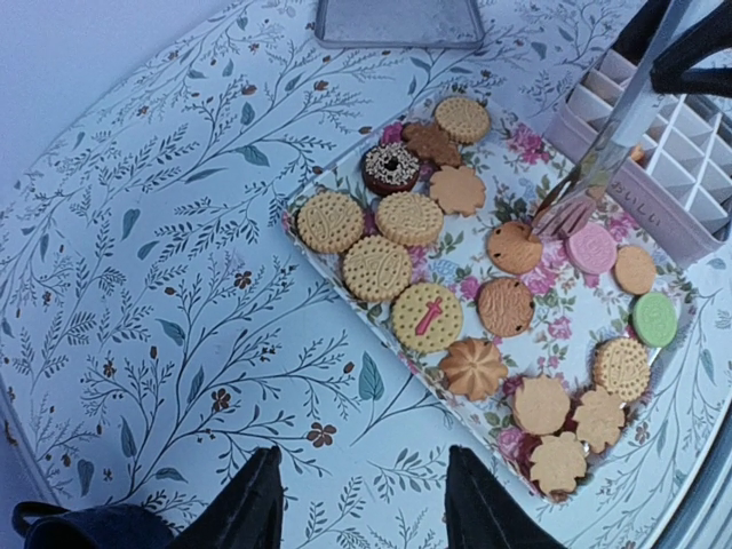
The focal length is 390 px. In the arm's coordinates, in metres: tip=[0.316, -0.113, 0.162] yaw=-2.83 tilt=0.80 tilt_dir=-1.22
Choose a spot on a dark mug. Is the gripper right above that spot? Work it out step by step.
Dark mug: at (108, 526)
Going straight down, the gripper lands at: (376, 430)
Gap right in the picture: about -0.163 m
Gap up in the picture: about -0.073 m
Picture right, in the arm's axes = (cos(yaw), sin(yaw)) = (cos(-2.83), sin(-2.83)) = (-0.952, -0.307)
Picture up, in the arm's axes = (-sin(yaw), cos(yaw)) = (0.307, -0.952)
Move = gap right * picture right + gap up * picture up = -0.163 * (-0.952, -0.307) + (-0.073) * (0.307, -0.952) = (0.133, 0.120) m
Goal = tip + move = (0.316, -0.113) + (0.133, 0.120) = (0.449, 0.007) m
Length of the move = sqrt(0.133^2 + 0.120^2) = 0.179 m
Lined up (within 0.02 m)? 0.179 >= 0.02, so no
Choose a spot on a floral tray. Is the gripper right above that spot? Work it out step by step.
Floral tray: at (583, 309)
Going straight down, the gripper lands at: (376, 430)
Gap right in the picture: about 0.156 m
Gap up in the picture: about 0.077 m
Picture right, in the arm's axes = (cos(yaw), sin(yaw)) = (cos(-2.83), sin(-2.83)) = (-0.952, -0.307)
Picture up, in the arm's axes = (-sin(yaw), cos(yaw)) = (0.307, -0.952)
Move = gap right * picture right + gap up * picture up = 0.156 * (-0.952, -0.307) + 0.077 * (0.307, -0.952) = (-0.125, -0.121) m
Goal = tip + move = (0.316, -0.113) + (-0.125, -0.121) = (0.191, -0.234) m
Length of the move = sqrt((-0.125)^2 + (-0.121)^2) = 0.174 m
Lined up (within 0.02 m)? 0.174 >= 0.02, so no
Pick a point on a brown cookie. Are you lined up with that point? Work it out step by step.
Brown cookie: at (507, 300)
Going straight down, the gripper lands at: (376, 430)
Gap right in the picture: about 0.091 m
Gap up in the picture: about 0.085 m
Picture right, in the arm's axes = (cos(yaw), sin(yaw)) = (cos(-2.83), sin(-2.83)) = (-0.952, -0.307)
Picture up, in the arm's axes = (-sin(yaw), cos(yaw)) = (0.307, -0.952)
Move = gap right * picture right + gap up * picture up = 0.091 * (-0.952, -0.307) + 0.085 * (0.307, -0.952) = (-0.061, -0.109) m
Goal = tip + move = (0.316, -0.113) + (-0.061, -0.109) = (0.255, -0.222) m
Length of the move = sqrt((-0.061)^2 + (-0.109)^2) = 0.125 m
Lined up (within 0.02 m)? 0.125 >= 0.02, so no
